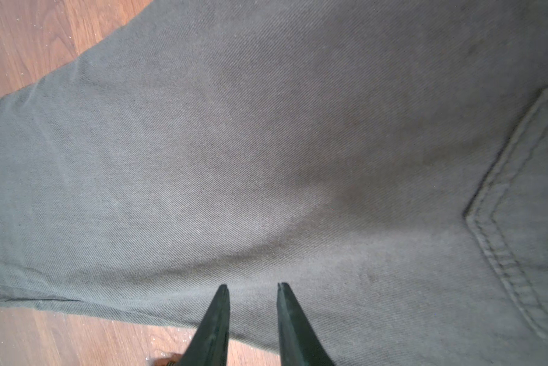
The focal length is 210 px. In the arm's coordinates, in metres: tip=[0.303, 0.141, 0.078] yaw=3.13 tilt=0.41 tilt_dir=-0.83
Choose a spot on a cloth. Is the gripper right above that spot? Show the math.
Cloth: pixel (256, 144)
Where the gripper would land: (276, 239)
Offset right in the picture ≈ -0.017 m
Offset up in the picture ≈ 0.064 m
Picture right, in the arm's axes = (cos(yaw), sin(yaw)) = (cos(3.13), sin(3.13)) = (-1.000, 0.012)
Picture up, in the arm's axes = (-sin(yaw), cos(yaw)) = (-0.012, -1.000)
Move = offset right × picture right + offset up × picture up = -0.017 × (-1.000, 0.012) + 0.064 × (-0.012, -1.000) = (0.016, -0.064) m
Goal = tip + move = (0.303, 0.141) + (0.016, -0.064) = (0.319, 0.077) m
Distance to move = √(0.016² + (-0.064)²) = 0.066 m
Lined up (within 0.02 m)? 0.066 ≥ 0.02, so no
